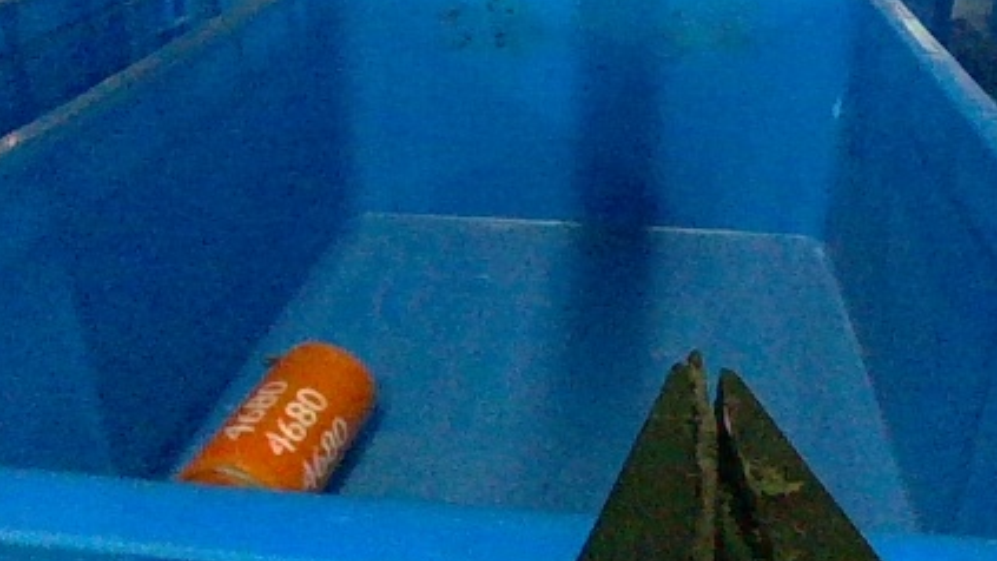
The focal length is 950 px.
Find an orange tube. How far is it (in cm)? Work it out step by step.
Location: (281, 418)
Opposite edges: (245, 399), (332, 472)
Size in pixels = √((332 - 245)² + (472 - 399)²) = 114 px
True size ≈ 4.3 cm
Distance from the camera = focal length · true size / size in pixels = 950 · 4.3 / 114 = 35.8 cm
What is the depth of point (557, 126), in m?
0.558
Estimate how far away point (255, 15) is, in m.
0.439
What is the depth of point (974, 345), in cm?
30.7
